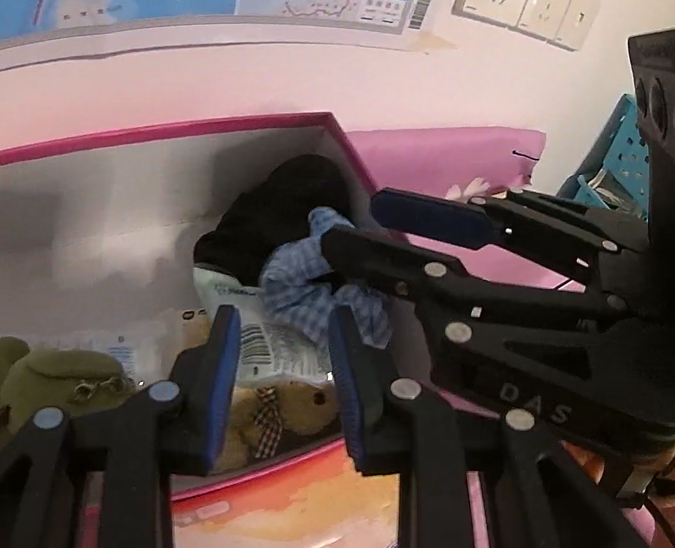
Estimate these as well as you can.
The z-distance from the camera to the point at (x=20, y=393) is 11 centimeters.
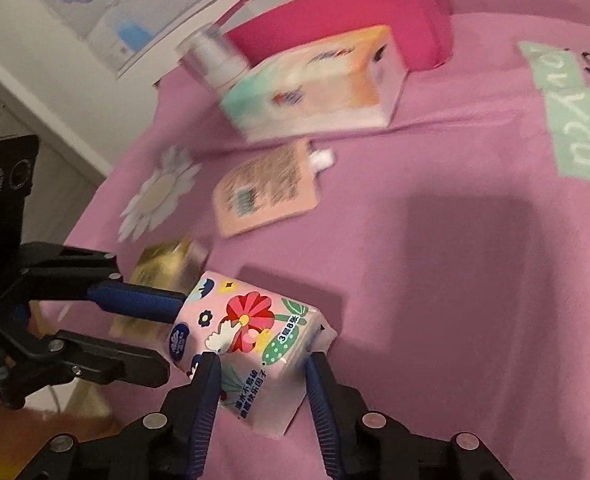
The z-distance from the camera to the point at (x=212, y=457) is 12 centimeters.
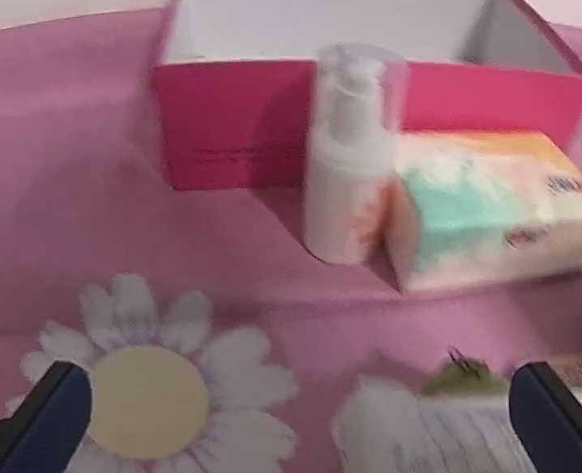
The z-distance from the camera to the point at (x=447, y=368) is 18 centimeters.
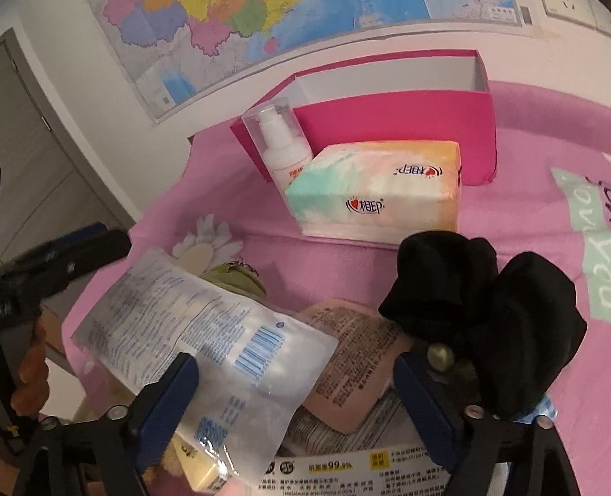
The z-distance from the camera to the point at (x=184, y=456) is 11 centimeters.
